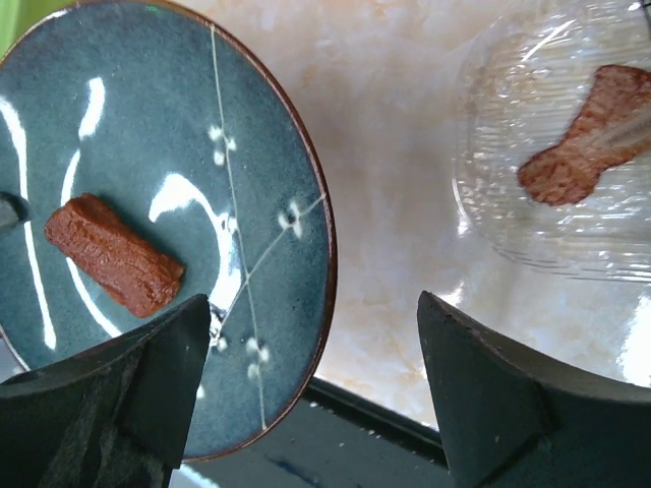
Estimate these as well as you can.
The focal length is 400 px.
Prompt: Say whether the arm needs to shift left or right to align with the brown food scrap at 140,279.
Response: Left

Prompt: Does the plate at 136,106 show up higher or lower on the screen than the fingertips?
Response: Higher

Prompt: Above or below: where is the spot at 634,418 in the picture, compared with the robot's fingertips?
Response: Below

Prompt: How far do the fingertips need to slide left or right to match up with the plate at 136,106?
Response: Left by 0.081 m

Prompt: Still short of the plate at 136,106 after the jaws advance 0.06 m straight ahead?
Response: Yes

